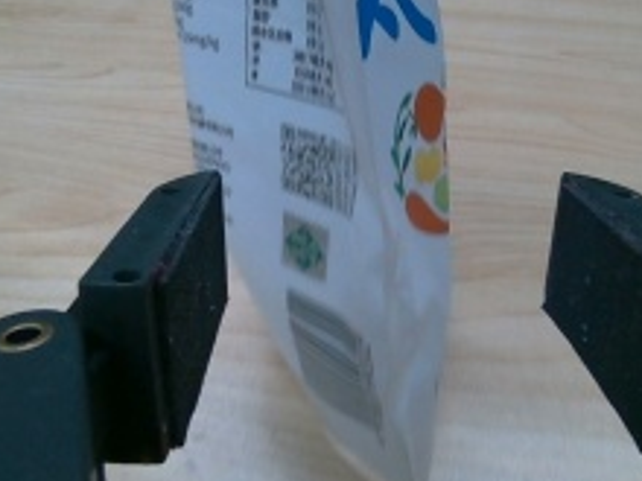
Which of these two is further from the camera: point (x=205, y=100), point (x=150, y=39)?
point (x=150, y=39)
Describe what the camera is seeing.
A mostly white plastic package with printed text, codes and colourful pictures stands between two dark gripper jaws. Behind and beneath it is a surface with a light wood grain. The image is somewhat blurry.
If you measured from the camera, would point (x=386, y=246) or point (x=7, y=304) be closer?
point (x=386, y=246)
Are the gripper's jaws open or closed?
Open
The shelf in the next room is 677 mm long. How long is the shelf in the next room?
The shelf in the next room is 677 mm long.
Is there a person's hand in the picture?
No, there is no hand in view.
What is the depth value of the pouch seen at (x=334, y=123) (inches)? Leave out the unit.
3.8
